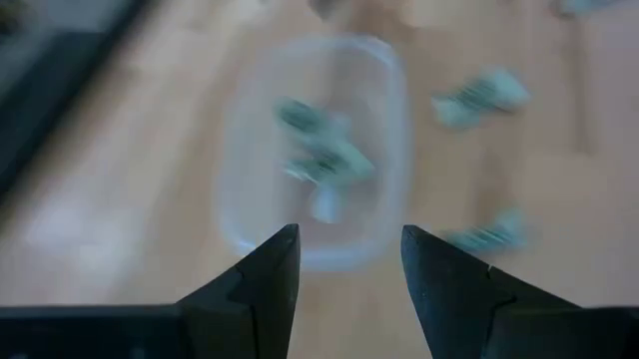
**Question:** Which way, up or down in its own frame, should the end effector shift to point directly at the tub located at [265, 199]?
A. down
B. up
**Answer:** A

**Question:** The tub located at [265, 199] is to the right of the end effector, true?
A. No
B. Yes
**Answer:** A

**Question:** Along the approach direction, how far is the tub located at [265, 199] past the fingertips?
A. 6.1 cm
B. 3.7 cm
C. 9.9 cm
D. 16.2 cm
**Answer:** C

